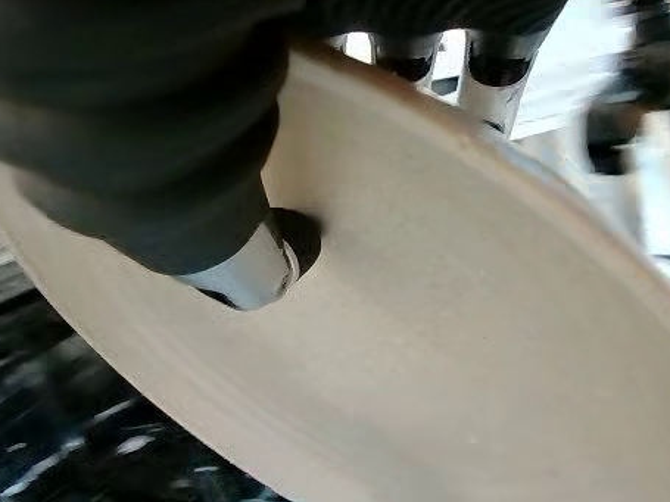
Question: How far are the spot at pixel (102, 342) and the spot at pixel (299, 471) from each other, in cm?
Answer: 11.5 centimeters

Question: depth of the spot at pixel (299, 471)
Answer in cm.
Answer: 22.9 centimeters

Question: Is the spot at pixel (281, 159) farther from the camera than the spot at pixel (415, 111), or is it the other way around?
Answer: the spot at pixel (281, 159)

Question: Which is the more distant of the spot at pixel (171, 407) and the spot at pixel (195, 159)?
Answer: the spot at pixel (171, 407)

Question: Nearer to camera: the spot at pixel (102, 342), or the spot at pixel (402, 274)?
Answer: the spot at pixel (402, 274)

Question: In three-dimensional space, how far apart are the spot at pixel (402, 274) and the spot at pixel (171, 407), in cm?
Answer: 15.5 centimeters

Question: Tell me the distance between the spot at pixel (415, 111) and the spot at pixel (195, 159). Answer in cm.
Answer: 4.0 centimeters

